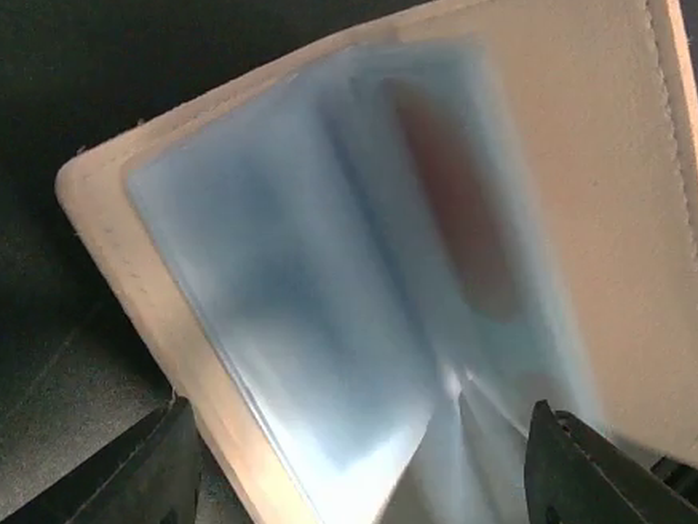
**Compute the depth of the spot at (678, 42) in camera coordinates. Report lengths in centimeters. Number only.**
8.7

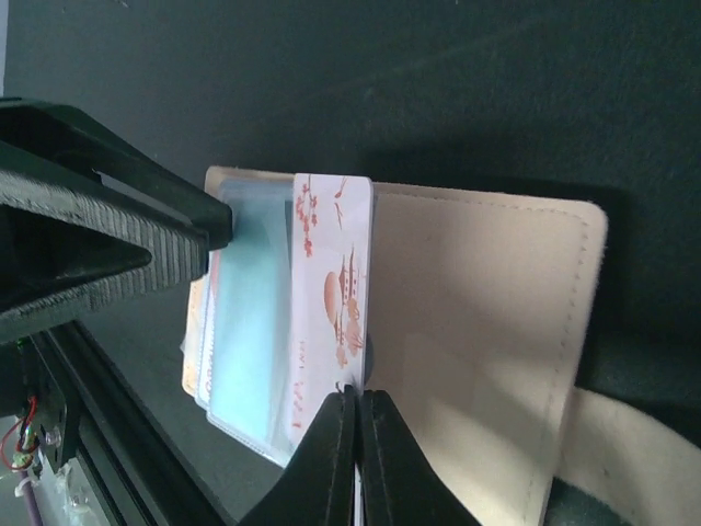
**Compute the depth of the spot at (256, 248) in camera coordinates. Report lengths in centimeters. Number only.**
15.3

